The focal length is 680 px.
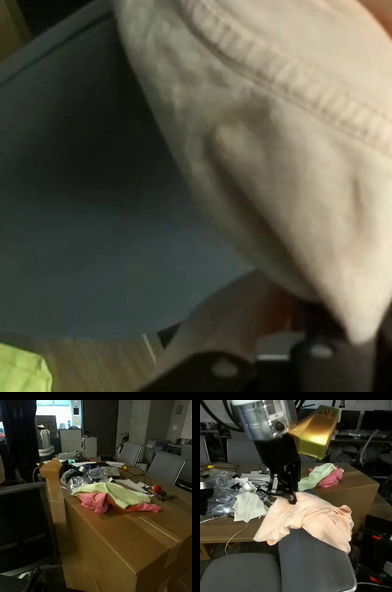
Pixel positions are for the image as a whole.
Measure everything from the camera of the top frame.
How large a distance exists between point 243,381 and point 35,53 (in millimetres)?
214

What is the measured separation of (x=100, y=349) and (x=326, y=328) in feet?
1.92

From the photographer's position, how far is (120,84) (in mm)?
296

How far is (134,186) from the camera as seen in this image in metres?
0.34

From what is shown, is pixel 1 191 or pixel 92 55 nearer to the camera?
pixel 92 55

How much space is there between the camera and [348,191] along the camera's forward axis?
0.453 feet

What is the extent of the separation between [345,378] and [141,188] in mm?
231

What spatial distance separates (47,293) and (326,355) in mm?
297

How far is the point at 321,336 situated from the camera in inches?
5.27

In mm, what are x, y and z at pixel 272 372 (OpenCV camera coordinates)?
(14, 33, 127)

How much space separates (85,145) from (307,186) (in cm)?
19.0

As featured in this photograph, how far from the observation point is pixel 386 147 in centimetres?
13.8

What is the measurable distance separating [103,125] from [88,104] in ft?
0.04

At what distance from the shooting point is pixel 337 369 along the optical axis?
11.9 centimetres

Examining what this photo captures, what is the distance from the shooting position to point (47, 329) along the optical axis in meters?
0.45

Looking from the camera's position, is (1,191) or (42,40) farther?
(1,191)

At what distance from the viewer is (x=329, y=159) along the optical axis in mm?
139

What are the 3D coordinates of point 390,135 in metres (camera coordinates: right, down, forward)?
(0.040, -0.012, 0.138)

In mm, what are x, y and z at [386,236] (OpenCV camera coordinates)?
(39, 8, 137)

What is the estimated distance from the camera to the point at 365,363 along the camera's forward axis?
12.6 centimetres
